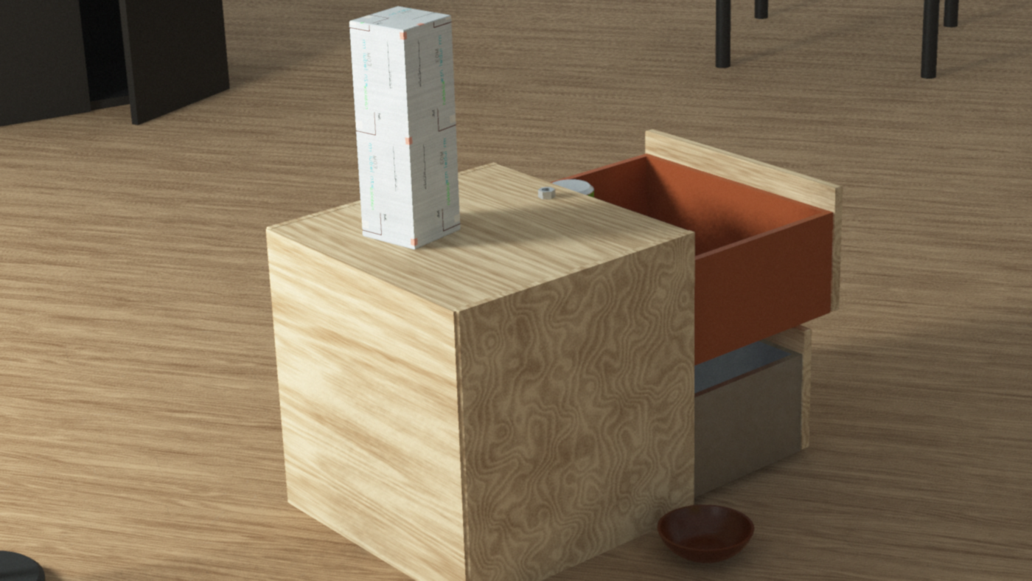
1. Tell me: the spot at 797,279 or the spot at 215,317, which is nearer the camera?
The spot at 797,279
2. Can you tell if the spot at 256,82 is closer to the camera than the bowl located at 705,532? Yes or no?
No
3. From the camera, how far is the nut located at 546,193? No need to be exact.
2.1m
